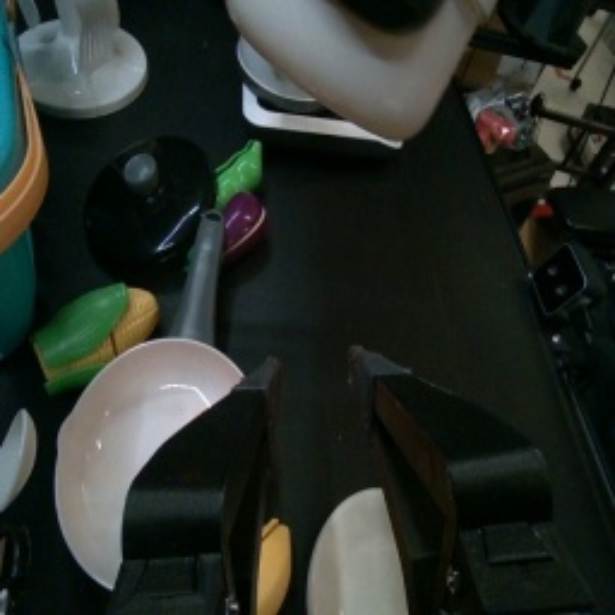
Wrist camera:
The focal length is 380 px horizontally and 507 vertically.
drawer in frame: No.
